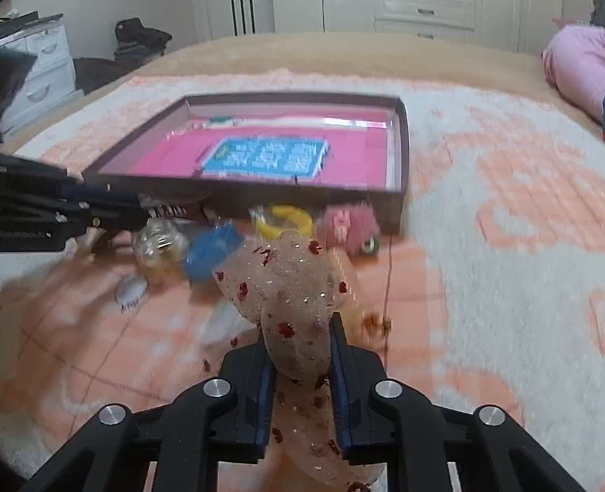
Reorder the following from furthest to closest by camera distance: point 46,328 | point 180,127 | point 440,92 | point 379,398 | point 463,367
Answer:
point 440,92 > point 180,127 > point 46,328 > point 463,367 > point 379,398

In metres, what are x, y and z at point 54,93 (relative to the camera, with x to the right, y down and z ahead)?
(-1.210, -0.733, 1.210)

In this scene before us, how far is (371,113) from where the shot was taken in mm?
404

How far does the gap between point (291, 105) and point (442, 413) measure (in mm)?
423

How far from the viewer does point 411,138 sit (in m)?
0.369

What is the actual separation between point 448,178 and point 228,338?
244 millimetres

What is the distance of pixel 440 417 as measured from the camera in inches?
2.63

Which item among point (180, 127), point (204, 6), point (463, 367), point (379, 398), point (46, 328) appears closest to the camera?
point (379, 398)

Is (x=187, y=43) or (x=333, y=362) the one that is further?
(x=187, y=43)

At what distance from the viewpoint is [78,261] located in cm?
23.3

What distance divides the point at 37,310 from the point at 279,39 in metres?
1.453

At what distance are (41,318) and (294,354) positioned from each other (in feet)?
0.671

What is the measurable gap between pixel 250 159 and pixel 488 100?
46.4cm

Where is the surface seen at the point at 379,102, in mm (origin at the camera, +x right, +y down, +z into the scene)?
(96, -180, 395)

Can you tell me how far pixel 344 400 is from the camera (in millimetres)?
76

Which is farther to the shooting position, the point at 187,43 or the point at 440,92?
the point at 187,43

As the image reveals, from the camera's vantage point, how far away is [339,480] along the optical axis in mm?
97

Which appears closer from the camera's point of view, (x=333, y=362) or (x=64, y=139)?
(x=333, y=362)

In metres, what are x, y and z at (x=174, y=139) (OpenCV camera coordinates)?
(-0.169, -0.141, 0.415)

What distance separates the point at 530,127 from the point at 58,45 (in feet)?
6.261

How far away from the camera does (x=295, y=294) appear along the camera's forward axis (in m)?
0.104

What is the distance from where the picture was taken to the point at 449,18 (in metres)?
2.010

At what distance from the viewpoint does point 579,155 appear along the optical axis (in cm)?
35.0
